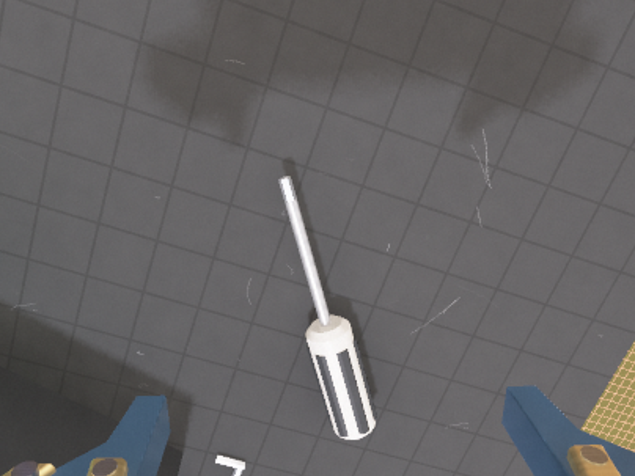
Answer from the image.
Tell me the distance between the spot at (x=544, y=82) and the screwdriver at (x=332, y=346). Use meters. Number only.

0.144

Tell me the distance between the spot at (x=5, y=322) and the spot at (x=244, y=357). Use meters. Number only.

0.114

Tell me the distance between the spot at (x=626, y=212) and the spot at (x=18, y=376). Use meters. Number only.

0.298

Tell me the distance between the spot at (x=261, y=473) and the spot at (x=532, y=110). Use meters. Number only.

0.224

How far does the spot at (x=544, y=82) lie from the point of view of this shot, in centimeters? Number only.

21.1

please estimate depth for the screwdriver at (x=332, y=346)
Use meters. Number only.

0.217

